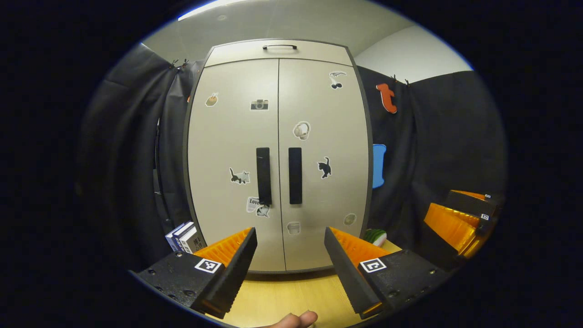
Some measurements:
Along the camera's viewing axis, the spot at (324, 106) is 0.352 m out.
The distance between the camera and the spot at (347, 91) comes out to 0.351 m.
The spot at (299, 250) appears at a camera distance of 0.383 m.
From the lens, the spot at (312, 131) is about 0.355 m away.
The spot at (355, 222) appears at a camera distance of 0.387 m.
